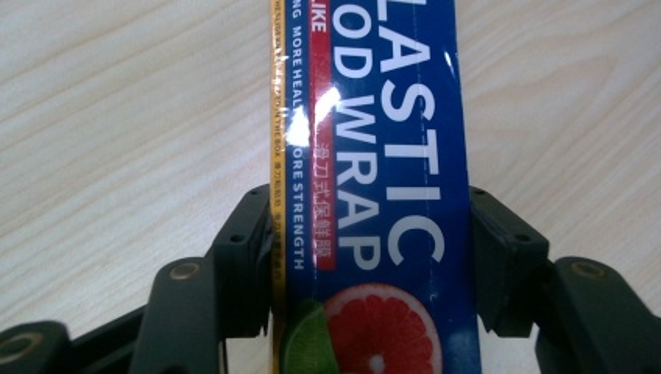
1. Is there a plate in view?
no
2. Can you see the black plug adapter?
no
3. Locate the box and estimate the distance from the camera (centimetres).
(374,178), 8.6 centimetres
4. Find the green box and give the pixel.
no green box in this image
